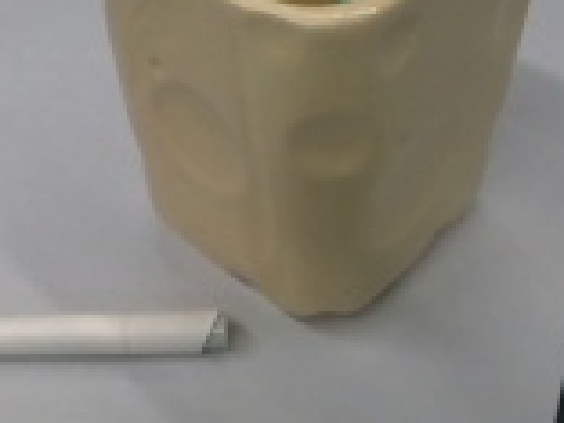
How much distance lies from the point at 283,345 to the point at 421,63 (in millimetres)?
93

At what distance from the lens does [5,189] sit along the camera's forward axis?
0.269 meters

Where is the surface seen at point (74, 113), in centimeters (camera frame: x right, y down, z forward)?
(-7.9, -3.8, 29.3)

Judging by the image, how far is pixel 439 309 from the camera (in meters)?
0.234

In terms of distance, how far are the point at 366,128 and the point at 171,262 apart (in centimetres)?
9.8

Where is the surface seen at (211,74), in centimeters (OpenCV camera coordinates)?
(-1.6, -2.9, 17.0)

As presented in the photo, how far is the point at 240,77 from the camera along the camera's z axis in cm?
16.4

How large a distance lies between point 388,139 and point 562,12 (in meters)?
0.164

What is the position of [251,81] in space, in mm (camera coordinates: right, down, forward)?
(-7, -26, 162)

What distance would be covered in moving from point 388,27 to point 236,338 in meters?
0.109

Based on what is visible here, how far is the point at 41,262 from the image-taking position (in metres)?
0.248

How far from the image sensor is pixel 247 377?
0.221 meters

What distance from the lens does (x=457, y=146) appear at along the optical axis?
0.214 metres

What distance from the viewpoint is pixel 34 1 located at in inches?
13.48

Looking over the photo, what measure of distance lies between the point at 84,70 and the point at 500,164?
157 millimetres

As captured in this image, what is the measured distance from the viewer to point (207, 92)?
175 mm

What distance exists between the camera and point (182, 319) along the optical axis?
22.0cm

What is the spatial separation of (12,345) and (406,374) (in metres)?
0.110
